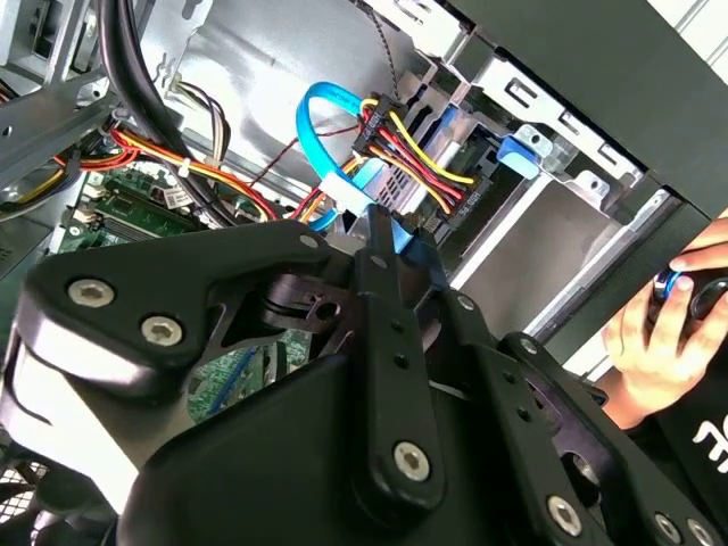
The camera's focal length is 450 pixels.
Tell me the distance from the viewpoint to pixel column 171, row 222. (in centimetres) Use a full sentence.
Pixel column 171, row 222 lies at roughly 30.1 cm from the camera.

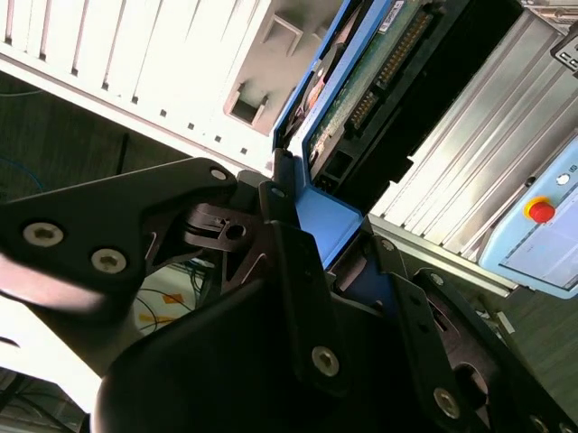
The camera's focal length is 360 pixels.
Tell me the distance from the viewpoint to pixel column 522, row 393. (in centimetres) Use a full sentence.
Pixel column 522, row 393 lies at roughly 8.9 cm from the camera.

